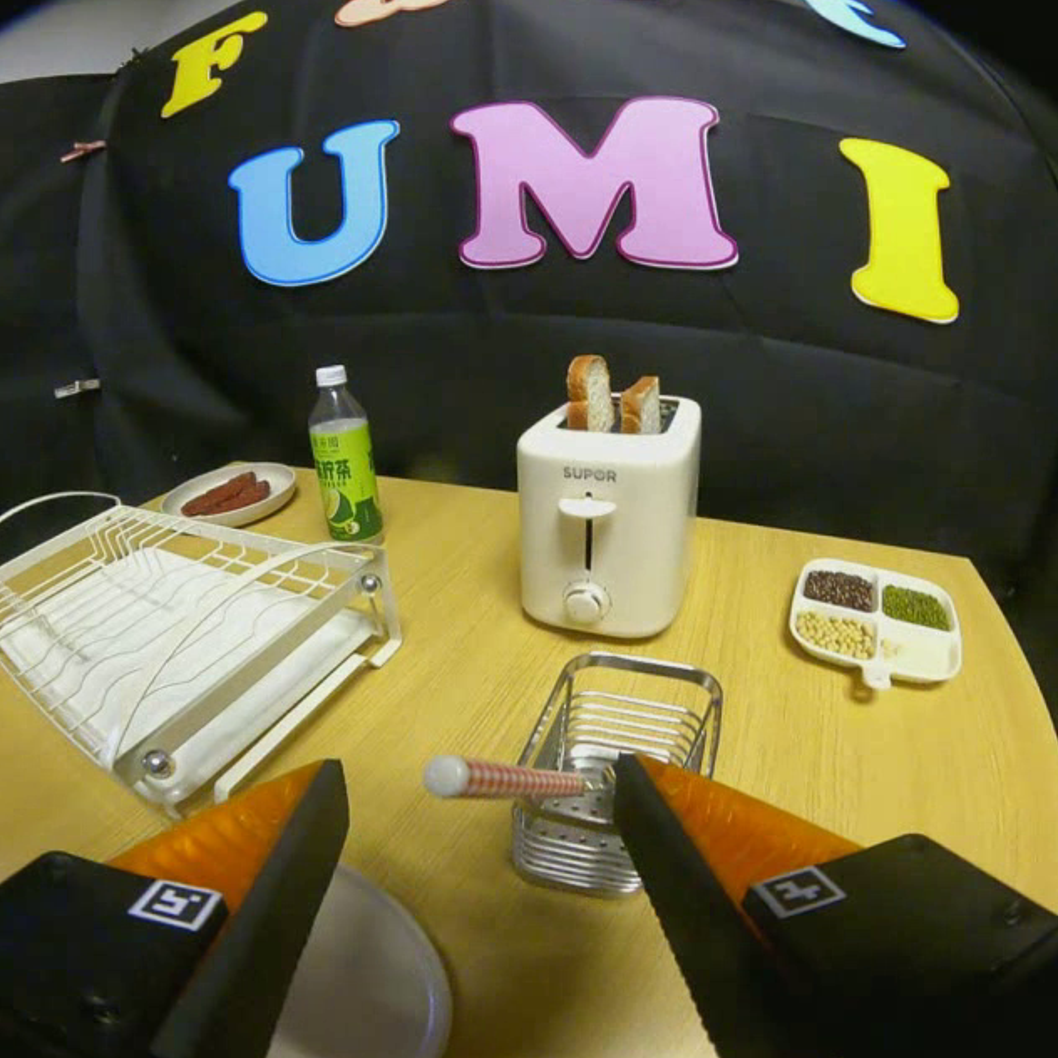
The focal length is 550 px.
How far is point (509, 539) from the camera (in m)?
0.58
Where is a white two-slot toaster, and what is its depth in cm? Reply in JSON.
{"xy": [606, 479], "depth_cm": 34.6}
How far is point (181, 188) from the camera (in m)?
0.64
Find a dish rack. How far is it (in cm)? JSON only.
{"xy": [248, 625], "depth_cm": 43.5}
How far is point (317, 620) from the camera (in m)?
0.34
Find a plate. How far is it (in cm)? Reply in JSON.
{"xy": [272, 474], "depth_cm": 74.1}
